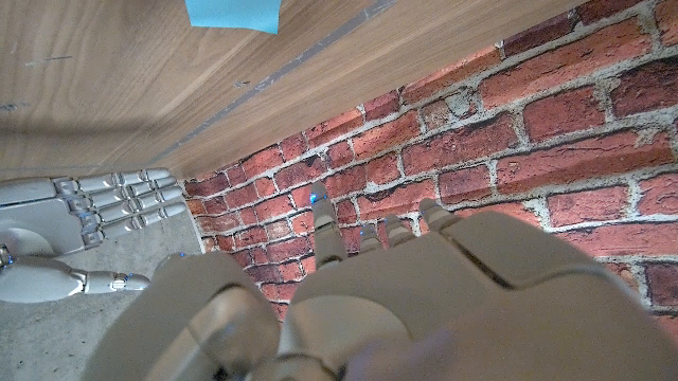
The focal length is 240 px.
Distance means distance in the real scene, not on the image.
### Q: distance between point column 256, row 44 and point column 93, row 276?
0.324 m.

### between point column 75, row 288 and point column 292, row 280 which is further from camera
Point column 292, row 280.

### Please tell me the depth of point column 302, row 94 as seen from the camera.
0.417 m.

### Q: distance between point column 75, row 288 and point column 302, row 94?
0.390 m.

